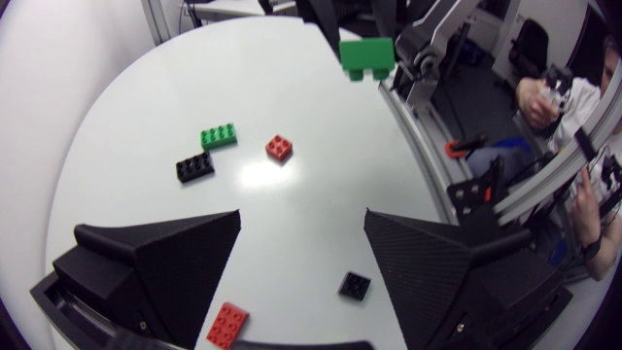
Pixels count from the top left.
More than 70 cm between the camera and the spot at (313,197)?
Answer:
No
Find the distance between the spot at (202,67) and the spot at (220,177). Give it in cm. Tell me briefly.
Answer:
About 35.5 cm apart.
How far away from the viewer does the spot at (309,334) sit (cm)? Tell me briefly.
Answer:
21.2 cm or so.
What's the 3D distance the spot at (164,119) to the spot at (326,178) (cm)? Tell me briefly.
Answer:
Roughly 36.4 cm.
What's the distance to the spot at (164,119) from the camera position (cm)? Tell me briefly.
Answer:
41.4 cm from the camera.
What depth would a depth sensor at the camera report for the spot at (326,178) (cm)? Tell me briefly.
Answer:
Around 33.6 cm.
